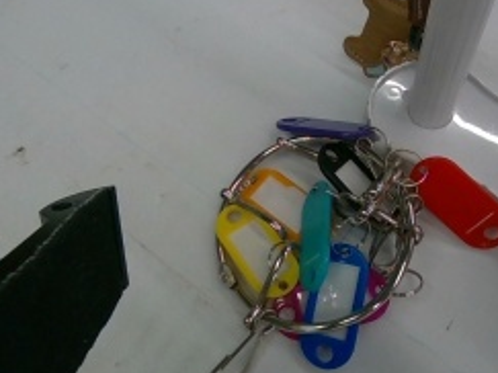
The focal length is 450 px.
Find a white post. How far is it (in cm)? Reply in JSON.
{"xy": [451, 31], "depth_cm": 15.3}
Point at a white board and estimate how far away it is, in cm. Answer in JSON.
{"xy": [7, 62], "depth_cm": 26.7}
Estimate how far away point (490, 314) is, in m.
0.174
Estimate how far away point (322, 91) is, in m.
0.231
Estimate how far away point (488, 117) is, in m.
0.198
